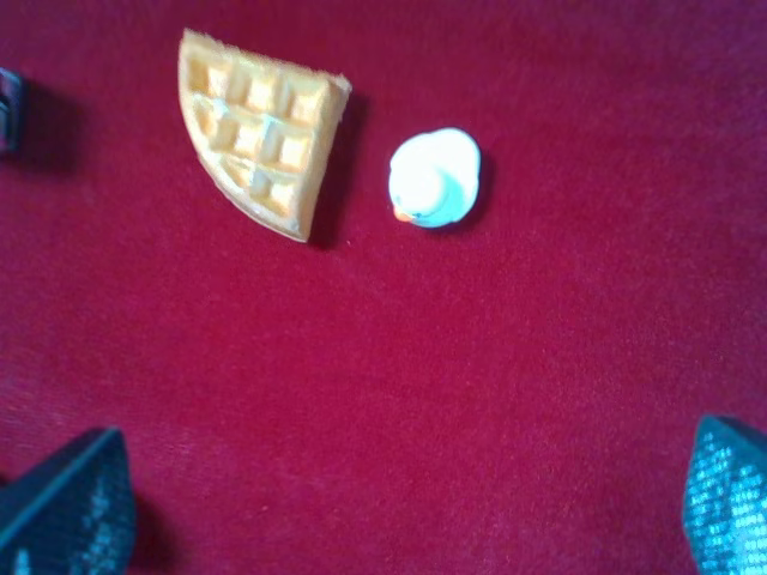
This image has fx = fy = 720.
Estimate depth: the waffle wedge at pixel column 260, row 127.
A) 0.357 m
B) 0.574 m

A

For a two-finger grasp, how wide is the waffle wedge at pixel column 260, row 127?
A) 0.133 m
B) 0.442 m
C) 0.242 m
D) 0.073 m

D

